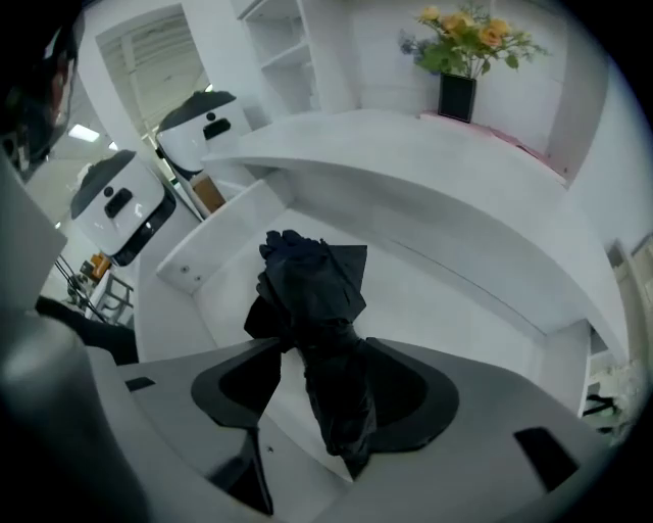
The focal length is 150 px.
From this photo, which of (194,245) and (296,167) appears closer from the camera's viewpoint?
(296,167)

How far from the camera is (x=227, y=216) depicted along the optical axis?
0.231 meters

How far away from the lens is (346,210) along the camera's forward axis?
24.4 cm

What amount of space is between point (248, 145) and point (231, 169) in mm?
69

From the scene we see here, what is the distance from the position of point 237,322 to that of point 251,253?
0.395 feet

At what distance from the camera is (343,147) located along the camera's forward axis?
182 millimetres

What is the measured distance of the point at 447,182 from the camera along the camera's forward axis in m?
0.114

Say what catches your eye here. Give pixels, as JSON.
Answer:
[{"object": "flower vase", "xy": [457, 96]}]

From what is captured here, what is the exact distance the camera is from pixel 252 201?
0.833 ft

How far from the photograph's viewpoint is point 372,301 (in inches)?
7.62

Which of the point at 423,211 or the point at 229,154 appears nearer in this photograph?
the point at 423,211

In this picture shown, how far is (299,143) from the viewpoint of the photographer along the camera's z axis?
0.718ft

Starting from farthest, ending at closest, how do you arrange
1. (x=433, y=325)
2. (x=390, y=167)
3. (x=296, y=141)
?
(x=296, y=141) → (x=433, y=325) → (x=390, y=167)

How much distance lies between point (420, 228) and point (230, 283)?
11.62 inches

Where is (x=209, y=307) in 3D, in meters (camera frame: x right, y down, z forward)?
(-0.188, 0.077, 0.213)

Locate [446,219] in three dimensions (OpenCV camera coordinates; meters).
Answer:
(0.124, -0.043, 0.132)

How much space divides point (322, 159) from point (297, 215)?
0.152 m

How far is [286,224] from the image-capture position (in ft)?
0.963
